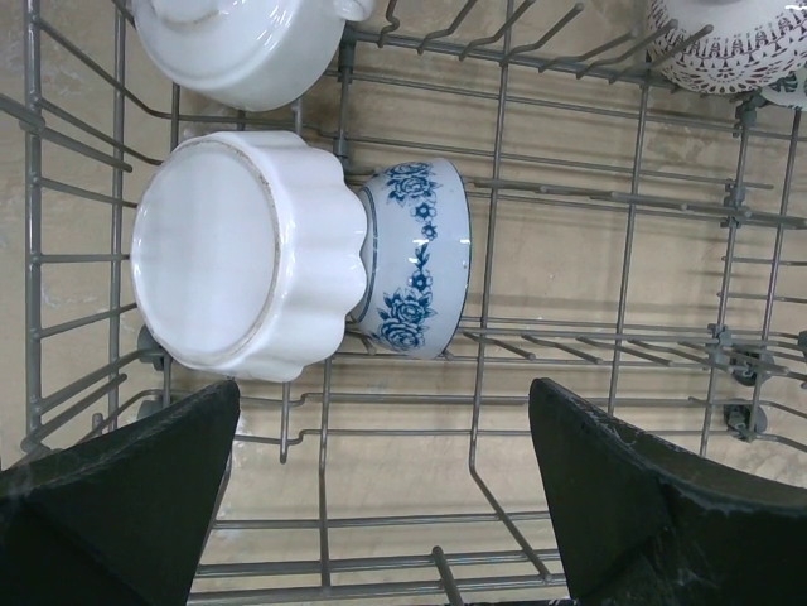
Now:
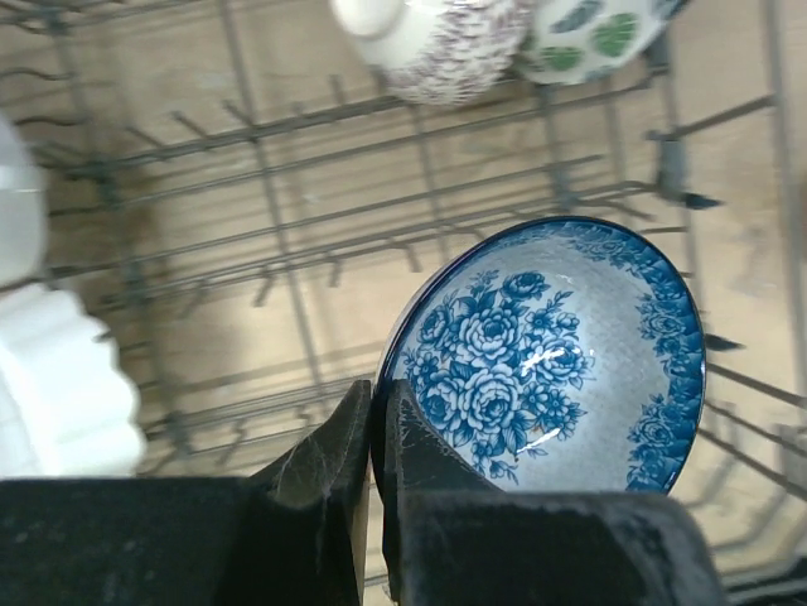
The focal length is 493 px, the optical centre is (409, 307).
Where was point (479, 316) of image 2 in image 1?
out of view
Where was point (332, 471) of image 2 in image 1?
on the gripper
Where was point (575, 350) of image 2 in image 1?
out of view
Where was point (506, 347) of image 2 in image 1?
out of view
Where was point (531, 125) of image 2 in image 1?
[706, 146]
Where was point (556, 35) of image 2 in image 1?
out of view
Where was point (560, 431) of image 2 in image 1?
out of view
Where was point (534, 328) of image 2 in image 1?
out of view
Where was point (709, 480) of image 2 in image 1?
hidden
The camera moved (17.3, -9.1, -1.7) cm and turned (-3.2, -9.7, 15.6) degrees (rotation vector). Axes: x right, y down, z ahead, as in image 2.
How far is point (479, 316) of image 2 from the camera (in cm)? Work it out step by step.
In image 1: out of view, so can't triangulate
Depth by eye ≈ 18.0 cm
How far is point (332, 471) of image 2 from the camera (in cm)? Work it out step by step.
In image 1: it moves with the camera, so can't triangulate
Depth by eye ≈ 8.1 cm
